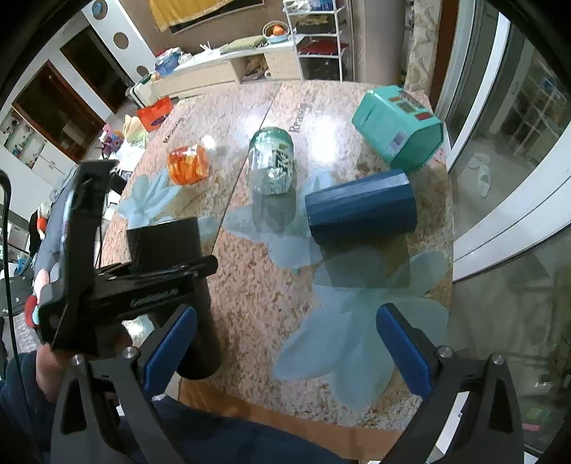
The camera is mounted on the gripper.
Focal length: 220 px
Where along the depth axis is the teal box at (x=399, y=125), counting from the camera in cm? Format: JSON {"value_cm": 18.3}
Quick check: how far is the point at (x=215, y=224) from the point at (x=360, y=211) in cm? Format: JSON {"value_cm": 18.6}
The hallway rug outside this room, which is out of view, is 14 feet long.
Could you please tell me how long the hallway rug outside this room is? 14 feet
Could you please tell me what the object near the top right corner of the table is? It is a teal, angular, box-like object with a label on its side.
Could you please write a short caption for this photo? A wide-angle view looks down on a speckled table holding several colourful objects, with gripper parts in the foreground.
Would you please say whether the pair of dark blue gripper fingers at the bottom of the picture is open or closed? It is open.
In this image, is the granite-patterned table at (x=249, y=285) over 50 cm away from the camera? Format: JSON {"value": false}
